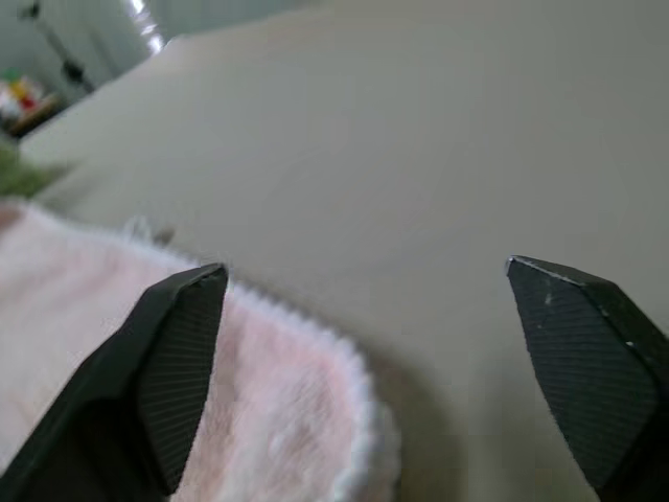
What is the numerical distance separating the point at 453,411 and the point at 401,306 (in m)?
0.047

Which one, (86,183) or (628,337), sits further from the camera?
(86,183)

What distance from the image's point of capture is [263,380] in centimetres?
15.2

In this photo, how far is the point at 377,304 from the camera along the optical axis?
0.170 meters

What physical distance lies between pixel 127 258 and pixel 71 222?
0.144m

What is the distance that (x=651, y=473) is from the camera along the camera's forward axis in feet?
0.197

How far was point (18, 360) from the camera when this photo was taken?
0.751ft

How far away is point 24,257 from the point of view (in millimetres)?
338

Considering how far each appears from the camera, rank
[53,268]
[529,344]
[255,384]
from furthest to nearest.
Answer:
[53,268] → [255,384] → [529,344]

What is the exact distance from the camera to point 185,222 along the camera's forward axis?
0.286 metres

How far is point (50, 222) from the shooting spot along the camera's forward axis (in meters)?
0.376

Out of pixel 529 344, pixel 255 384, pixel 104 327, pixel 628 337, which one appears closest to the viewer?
pixel 628 337

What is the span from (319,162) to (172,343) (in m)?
0.222

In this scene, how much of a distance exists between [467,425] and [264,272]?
12.2 centimetres

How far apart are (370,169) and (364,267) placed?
81 mm

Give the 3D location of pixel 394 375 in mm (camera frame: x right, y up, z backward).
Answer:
(22, -44, -143)

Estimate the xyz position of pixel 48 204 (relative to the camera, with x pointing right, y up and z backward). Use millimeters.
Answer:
(-294, 46, -426)

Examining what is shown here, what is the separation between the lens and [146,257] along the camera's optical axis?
0.254 meters

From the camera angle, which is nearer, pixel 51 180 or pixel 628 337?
pixel 628 337

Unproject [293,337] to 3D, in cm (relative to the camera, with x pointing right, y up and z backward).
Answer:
(-1.5, -3.5, -16.4)

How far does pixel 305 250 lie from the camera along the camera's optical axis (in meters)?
0.214

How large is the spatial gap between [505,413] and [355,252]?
9.9 cm
